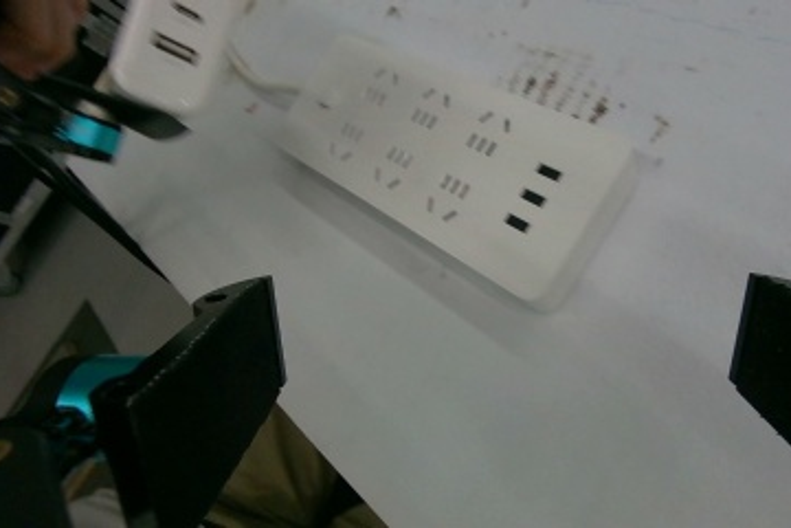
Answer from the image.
(1) Please work out how wide the strip at x=462, y=166 is.
Solution: 84 mm
(2) depth from camera for the strip at x=462, y=166
Solution: 242 mm
